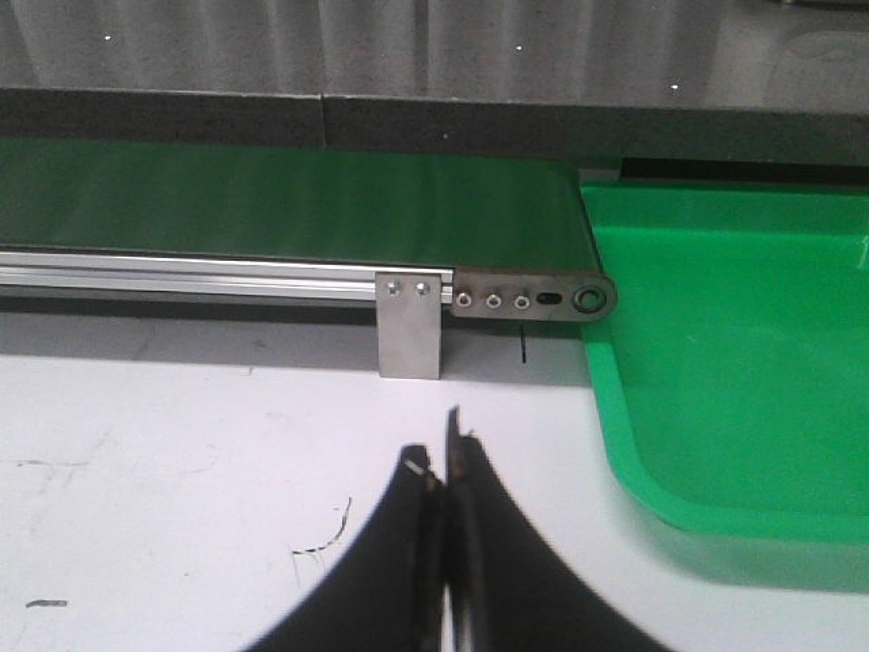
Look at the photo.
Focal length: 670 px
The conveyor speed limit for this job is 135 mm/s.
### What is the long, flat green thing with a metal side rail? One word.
Conveyor

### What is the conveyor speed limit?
The conveyor speed limit is 135 mm/s.

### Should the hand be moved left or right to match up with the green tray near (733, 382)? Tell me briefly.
Easy: right.

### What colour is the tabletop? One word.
White

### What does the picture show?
A dark gripper points over a scuffed white surface towards a green conveyor belt with a metal frame, with a bright green tray to the right.

